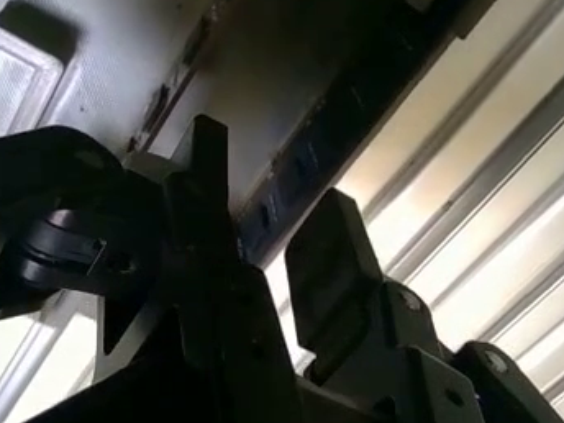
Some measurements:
1. How far from the camera would you say the surface at (145, 12) is?
1: 0.212 m 2: 0.090 m 3: 0.138 m 4: 0.059 m
3
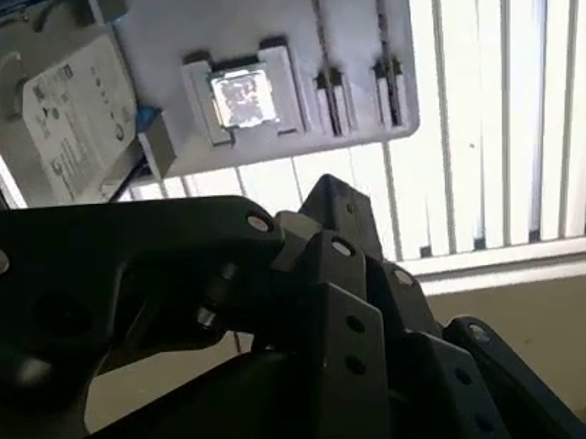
2. How far from the camera would you say the surface at (364, 260) is?
1: 0.056 m 2: 0.120 m
2
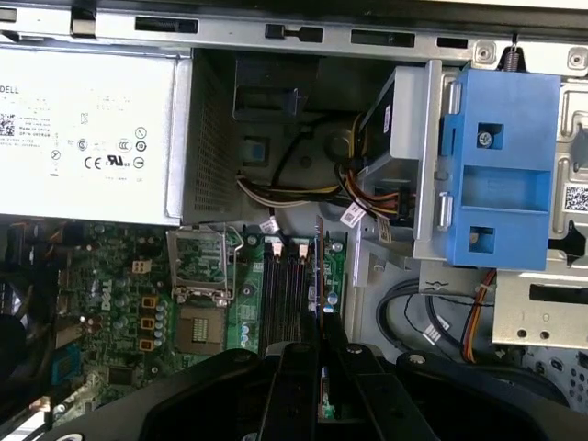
3. How far from the camera would you say the surface at (203, 297) is?
1: 0.680 m 2: 0.310 m
2
